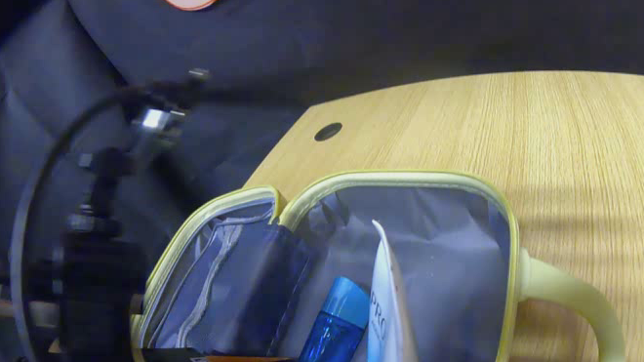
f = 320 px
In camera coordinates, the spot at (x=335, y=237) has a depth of 30.0 centimetres.
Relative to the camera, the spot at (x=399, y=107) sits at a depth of 47.3 centimetres.
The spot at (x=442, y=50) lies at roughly 41.5 centimetres from the camera.
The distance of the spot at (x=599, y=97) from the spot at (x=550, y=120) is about 10.4 centimetres.
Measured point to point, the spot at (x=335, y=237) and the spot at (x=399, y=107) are 28.1 centimetres apart.
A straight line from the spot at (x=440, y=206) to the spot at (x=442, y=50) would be 32.4 centimetres long.
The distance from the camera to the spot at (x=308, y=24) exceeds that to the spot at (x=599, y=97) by 17.4 centimetres.
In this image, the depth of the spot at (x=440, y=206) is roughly 23.1 centimetres.
